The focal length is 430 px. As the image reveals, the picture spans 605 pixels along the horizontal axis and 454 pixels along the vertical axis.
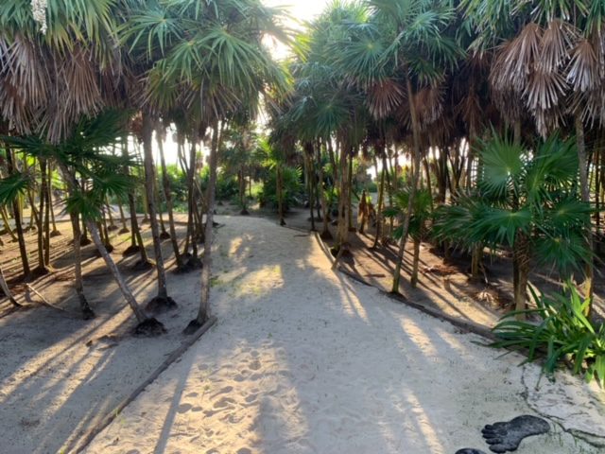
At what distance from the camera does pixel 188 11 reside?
5.89 meters

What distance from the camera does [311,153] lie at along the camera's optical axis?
1566cm

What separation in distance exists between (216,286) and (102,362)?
319cm

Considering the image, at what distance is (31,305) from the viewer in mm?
8281

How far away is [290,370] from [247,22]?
4673 millimetres

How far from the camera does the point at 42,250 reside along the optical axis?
10164 mm

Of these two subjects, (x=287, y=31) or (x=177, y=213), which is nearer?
(x=287, y=31)

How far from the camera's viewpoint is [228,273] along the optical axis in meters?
9.95

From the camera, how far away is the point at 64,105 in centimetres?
539

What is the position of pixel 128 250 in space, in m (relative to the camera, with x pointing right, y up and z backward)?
(-4.93, -0.65, -12.23)

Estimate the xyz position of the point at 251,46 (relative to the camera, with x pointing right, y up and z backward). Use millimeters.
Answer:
(-666, 2370, -5695)

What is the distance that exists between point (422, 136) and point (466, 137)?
1066 millimetres

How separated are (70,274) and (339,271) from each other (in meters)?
6.46

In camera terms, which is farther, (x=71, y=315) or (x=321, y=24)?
(x=321, y=24)

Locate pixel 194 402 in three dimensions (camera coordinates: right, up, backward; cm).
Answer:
(-115, -187, -461)

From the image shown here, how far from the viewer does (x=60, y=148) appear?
225 inches

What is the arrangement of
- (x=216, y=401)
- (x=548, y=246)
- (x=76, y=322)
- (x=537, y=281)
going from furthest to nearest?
(x=537, y=281), (x=76, y=322), (x=548, y=246), (x=216, y=401)

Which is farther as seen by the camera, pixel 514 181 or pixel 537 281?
pixel 537 281

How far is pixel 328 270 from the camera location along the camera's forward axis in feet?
33.0

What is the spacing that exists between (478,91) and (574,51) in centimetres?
270

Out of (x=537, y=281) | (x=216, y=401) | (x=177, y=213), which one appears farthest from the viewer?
(x=177, y=213)

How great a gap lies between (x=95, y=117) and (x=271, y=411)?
4.58 metres

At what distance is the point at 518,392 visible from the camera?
4492 mm
